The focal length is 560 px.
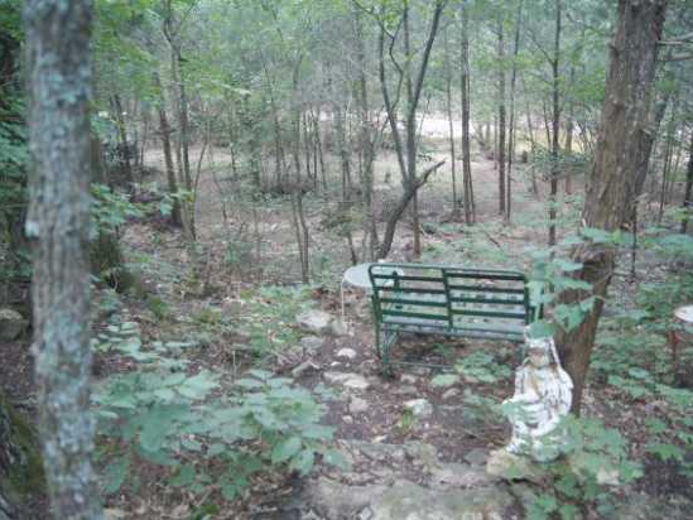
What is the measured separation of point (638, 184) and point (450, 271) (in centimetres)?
186

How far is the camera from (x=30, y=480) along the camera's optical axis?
118 inches

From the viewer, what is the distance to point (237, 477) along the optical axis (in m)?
2.68

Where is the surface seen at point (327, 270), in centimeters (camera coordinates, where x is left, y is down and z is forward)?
(39, 22, 1168)

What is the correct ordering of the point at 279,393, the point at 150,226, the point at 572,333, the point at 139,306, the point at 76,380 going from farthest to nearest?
the point at 150,226
the point at 139,306
the point at 572,333
the point at 279,393
the point at 76,380

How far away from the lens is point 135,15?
5.25 m

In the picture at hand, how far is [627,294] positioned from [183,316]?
21.3 feet

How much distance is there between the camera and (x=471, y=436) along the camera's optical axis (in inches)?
157

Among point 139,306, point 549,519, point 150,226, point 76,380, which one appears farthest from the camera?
point 150,226

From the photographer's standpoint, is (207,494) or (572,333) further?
(572,333)

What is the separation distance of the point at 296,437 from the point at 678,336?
3901mm

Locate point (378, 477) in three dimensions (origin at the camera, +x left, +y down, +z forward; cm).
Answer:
(-19, 130, 336)

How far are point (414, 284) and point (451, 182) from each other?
50.6 ft

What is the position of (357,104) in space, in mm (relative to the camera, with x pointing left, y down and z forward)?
(-243, -3326, 11999)

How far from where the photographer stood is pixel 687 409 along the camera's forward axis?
4278 mm

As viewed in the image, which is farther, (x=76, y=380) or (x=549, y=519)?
(x=549, y=519)

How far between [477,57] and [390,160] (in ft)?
30.3

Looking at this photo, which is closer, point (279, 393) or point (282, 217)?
point (279, 393)

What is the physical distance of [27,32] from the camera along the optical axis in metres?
1.55

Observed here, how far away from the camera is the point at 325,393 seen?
9.74 ft

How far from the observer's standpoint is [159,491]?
314cm

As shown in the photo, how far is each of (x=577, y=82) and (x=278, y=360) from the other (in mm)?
8005

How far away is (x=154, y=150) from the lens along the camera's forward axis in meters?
23.2
